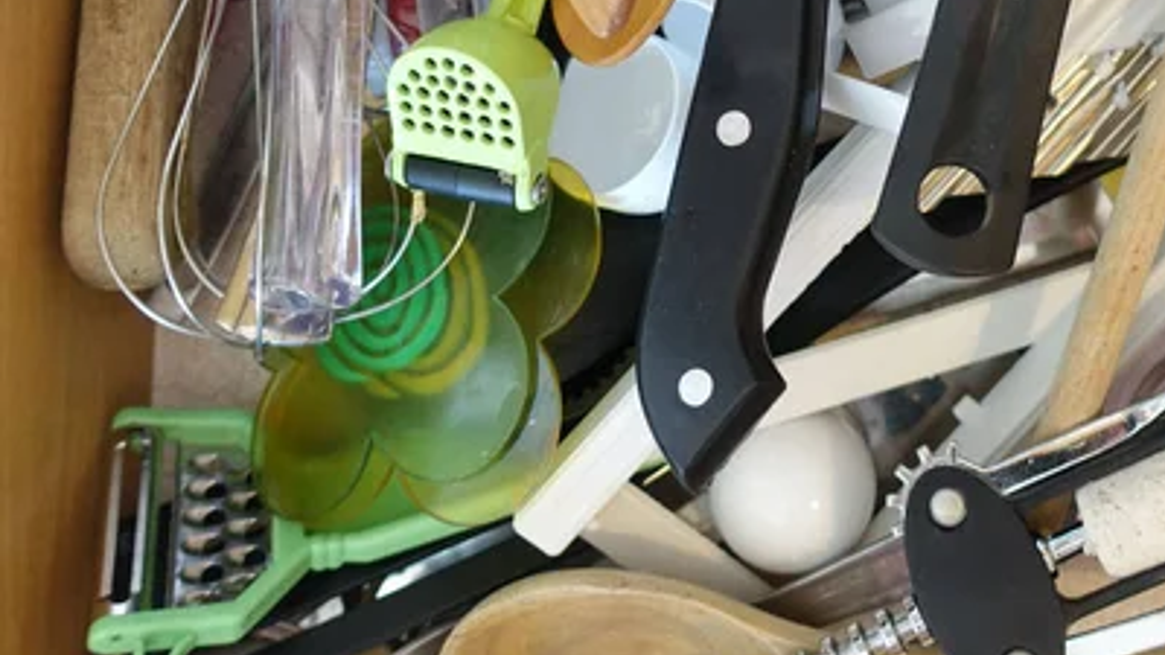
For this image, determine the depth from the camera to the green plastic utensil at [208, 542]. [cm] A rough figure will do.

57 cm

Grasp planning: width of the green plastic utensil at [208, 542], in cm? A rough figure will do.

5 cm

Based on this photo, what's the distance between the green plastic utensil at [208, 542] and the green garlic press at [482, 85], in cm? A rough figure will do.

14 cm

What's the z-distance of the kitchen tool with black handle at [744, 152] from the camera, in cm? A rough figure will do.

51 cm

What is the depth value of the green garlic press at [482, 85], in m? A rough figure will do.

0.52 m

